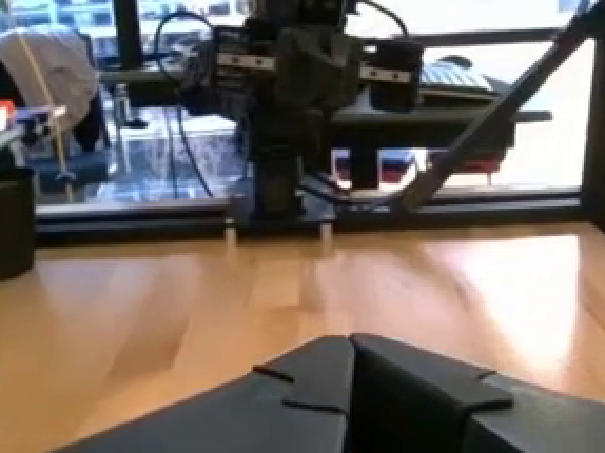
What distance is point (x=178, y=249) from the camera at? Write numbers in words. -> Eighty centimetres.
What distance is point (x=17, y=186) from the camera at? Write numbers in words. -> Seventy centimetres.
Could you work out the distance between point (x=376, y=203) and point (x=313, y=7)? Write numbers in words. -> Twenty-eight centimetres.
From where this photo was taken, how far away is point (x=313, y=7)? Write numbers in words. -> Sixty-two centimetres.
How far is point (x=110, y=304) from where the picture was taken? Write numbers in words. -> Sixty-four centimetres.
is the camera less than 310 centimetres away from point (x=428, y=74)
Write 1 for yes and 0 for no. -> 1
